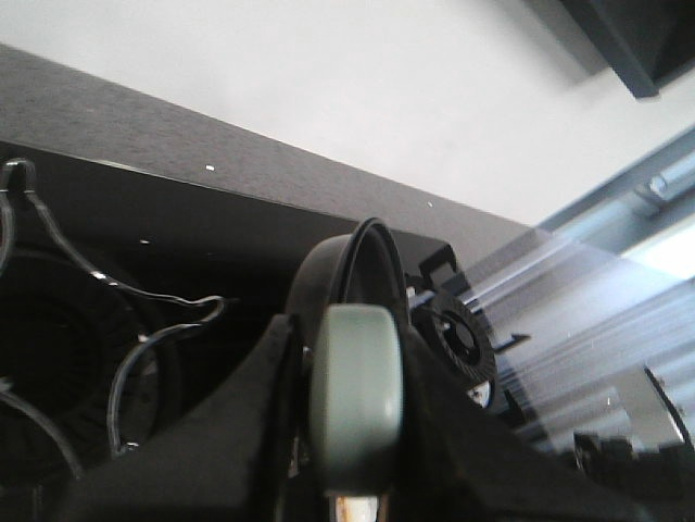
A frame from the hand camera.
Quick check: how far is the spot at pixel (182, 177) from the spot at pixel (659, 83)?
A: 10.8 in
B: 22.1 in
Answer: B
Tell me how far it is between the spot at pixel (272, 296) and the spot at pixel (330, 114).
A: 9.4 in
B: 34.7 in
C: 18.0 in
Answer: A
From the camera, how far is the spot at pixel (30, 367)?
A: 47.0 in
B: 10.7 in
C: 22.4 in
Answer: B
